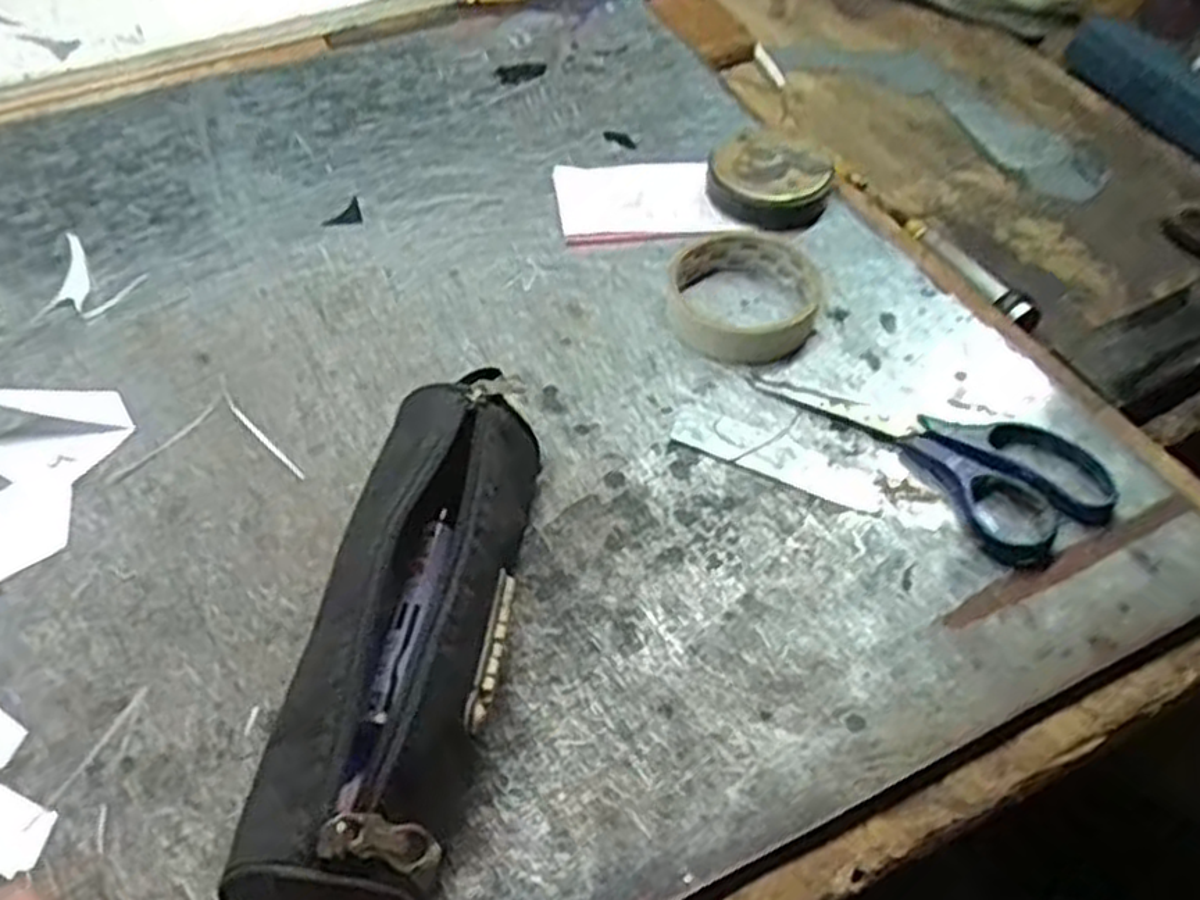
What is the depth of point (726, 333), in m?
0.531
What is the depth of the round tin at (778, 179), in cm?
60.8
